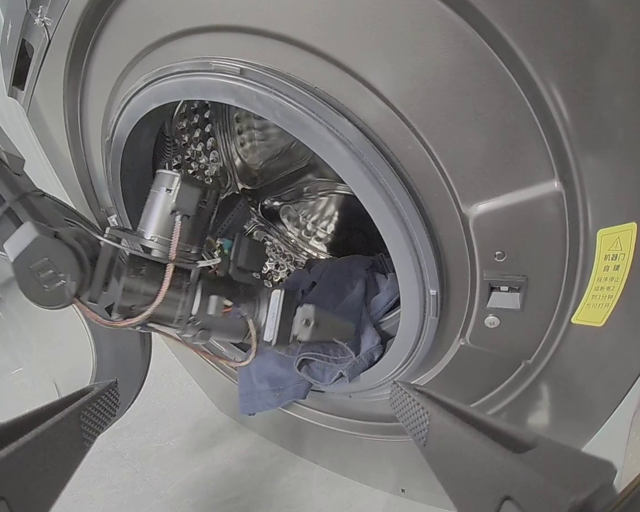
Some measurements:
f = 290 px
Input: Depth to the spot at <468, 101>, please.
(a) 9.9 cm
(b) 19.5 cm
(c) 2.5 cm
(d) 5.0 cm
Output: (a) 9.9 cm
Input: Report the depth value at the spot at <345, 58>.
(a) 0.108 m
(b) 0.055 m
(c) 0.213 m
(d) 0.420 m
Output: (a) 0.108 m
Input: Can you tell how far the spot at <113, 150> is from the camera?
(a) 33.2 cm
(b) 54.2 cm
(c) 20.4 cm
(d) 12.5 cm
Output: (c) 20.4 cm
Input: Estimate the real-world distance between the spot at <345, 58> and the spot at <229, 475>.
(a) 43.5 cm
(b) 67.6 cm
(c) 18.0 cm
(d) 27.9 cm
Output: (b) 67.6 cm
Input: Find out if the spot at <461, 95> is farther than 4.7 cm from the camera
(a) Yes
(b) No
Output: (a) Yes
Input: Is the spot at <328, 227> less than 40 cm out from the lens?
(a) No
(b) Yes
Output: (a) No
